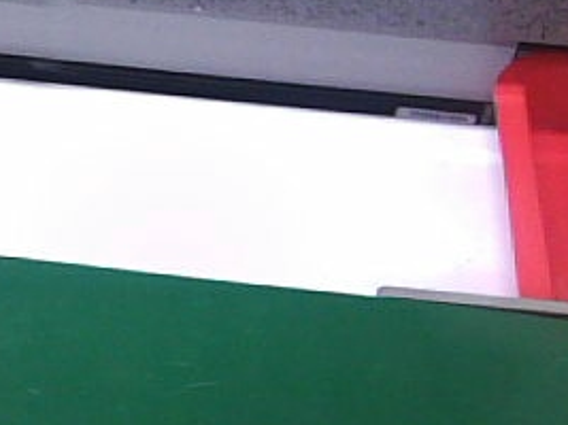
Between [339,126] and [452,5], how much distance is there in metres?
0.081

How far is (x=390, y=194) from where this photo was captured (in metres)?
0.496

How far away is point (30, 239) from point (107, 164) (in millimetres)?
58

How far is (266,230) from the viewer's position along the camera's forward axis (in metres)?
0.471

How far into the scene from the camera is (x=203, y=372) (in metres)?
0.330

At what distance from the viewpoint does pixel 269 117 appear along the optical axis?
523 mm

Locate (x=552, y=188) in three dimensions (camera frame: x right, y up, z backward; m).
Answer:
(0.121, 0.010, -0.507)

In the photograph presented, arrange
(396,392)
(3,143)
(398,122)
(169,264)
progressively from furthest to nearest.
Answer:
(398,122) → (3,143) → (169,264) → (396,392)

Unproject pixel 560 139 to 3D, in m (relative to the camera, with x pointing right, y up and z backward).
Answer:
(0.130, 0.034, -0.529)

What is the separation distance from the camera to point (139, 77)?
53.0 cm

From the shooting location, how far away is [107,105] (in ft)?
1.702

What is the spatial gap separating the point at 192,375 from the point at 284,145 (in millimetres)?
202

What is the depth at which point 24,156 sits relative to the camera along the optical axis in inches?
19.20

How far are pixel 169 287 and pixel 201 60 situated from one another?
202 millimetres

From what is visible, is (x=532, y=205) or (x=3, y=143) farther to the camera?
(x=3, y=143)

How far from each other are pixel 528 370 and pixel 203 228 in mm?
171

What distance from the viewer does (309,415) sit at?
1.065 ft

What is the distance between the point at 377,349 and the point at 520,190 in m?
0.148

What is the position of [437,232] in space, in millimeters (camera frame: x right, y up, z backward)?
(67, -9, -482)

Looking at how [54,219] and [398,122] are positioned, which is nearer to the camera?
[54,219]

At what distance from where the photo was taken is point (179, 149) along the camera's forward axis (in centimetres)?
50.1

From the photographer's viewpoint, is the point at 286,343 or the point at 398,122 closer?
the point at 286,343

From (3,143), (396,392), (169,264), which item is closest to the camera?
(396,392)
